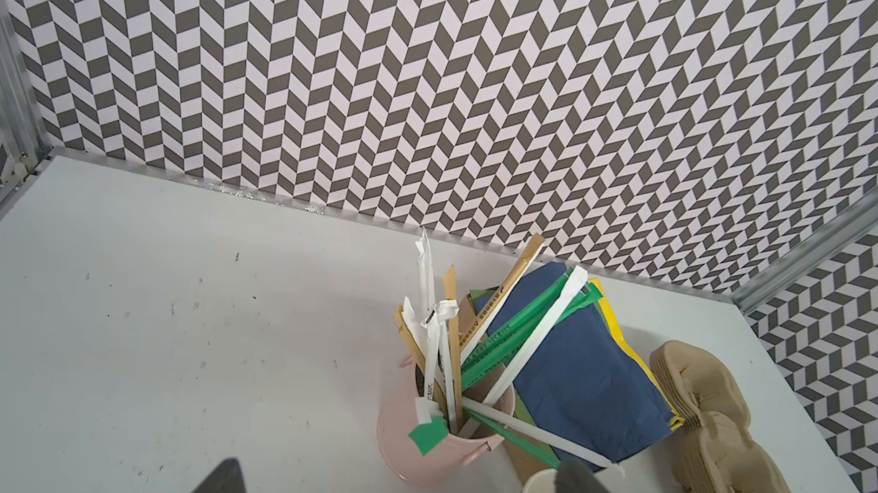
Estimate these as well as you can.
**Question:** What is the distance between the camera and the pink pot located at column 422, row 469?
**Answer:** approximately 37.3 cm

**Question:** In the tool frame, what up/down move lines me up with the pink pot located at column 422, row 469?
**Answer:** 25.6 cm down

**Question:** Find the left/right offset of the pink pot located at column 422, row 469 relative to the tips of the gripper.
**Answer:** 3.6 cm to the right

